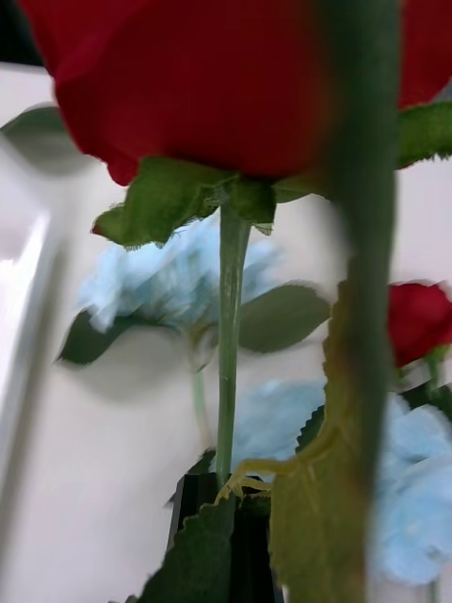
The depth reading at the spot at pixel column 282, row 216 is 371 mm.
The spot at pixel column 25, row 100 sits 381 mm from the camera.
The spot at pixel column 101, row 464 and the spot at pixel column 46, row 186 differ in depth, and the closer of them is the spot at pixel column 101, row 464.
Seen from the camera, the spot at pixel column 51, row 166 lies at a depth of 359 mm.
